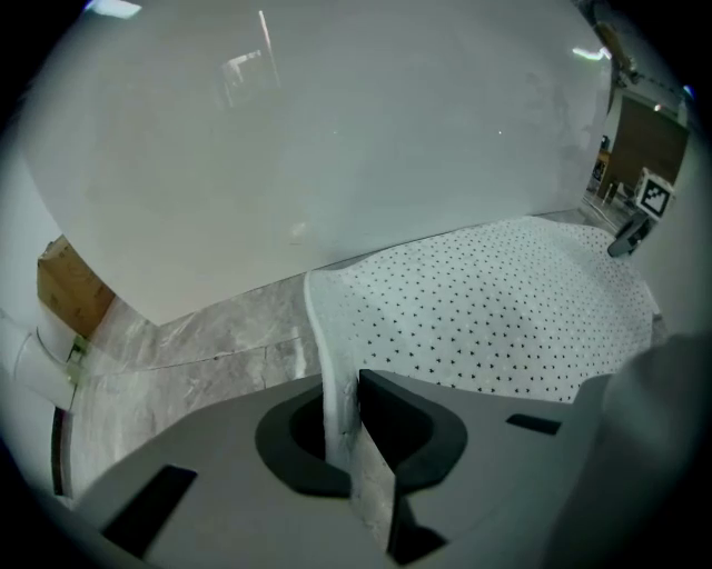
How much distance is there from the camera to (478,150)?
179 millimetres

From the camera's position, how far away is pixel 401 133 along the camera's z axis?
0.16 metres

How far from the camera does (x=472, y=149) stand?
178mm

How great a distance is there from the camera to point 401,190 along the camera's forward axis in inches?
8.36

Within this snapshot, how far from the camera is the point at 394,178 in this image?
19.9 cm
